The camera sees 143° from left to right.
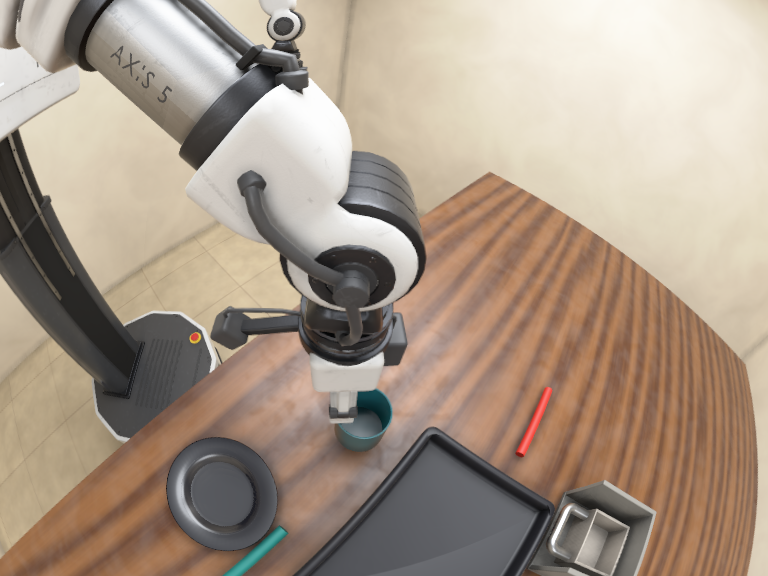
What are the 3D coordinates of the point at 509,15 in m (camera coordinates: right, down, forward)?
(0.638, -1.386, 1.028)

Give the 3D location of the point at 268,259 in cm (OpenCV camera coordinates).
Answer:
(-65.2, -16.1, 164.4)

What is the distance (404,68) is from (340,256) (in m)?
1.987

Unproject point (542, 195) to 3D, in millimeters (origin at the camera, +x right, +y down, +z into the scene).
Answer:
(896, -523, 1523)

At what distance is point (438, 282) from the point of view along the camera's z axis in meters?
0.624

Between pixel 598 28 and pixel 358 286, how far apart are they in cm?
172.0

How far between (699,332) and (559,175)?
107.0cm

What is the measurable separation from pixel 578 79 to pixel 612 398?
56.80 inches

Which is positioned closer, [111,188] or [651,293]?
[651,293]

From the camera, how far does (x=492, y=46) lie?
119.5 centimetres

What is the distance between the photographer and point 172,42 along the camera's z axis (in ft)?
0.214

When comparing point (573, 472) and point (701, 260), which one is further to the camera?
point (701, 260)

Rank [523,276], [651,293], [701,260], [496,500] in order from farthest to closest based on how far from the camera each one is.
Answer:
[701,260], [651,293], [523,276], [496,500]

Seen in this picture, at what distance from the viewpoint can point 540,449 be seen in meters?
0.405

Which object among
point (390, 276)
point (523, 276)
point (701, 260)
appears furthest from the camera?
point (701, 260)

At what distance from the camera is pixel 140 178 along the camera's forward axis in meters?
1.174

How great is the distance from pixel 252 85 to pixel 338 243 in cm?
7.1

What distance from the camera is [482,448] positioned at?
0.403m

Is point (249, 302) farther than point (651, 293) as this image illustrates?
Yes

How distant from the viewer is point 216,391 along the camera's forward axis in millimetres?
400

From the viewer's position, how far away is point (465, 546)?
0.964 feet

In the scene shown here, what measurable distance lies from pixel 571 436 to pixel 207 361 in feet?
3.513

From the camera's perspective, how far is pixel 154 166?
1.209 metres
